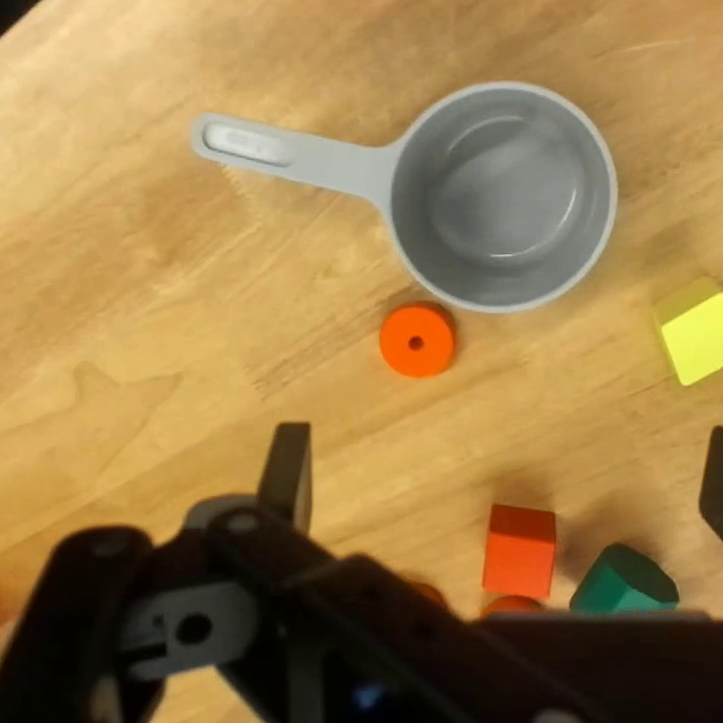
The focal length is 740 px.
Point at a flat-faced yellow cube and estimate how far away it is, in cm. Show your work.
Position in the image: (704, 336)
Endpoints: (683, 290), (718, 370)
Size in the image = √((718 − 683)² + (370 − 290)²) = 87 px
Real size ≈ 3.7 cm
Depth = focal length × real size / size in the image = 740 × 3.7 / 87 = 31.5 cm
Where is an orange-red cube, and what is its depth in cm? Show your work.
Position in the image: (519, 552)
Endpoints: (515, 594), (525, 509)
Size in the image = √((525 − 515)² + (594 − 509)²) = 86 px
Real size ≈ 4.2 cm
Depth = focal length × real size / size in the image = 740 × 4.2 / 86 = 36.1 cm
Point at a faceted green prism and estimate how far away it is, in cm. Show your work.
Position in the image: (620, 583)
Endpoints: (581, 580), (669, 576)
Size in the image = √((669 − 581)² + (580 − 576)²) = 88 px
Real size ≈ 4.2 cm
Depth = focal length × real size / size in the image = 740 × 4.2 / 88 = 35.3 cm
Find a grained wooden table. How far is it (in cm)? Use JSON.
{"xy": [25, 311], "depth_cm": 40.8}
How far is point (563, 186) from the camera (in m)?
0.324
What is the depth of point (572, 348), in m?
0.346
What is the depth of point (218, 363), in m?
0.390
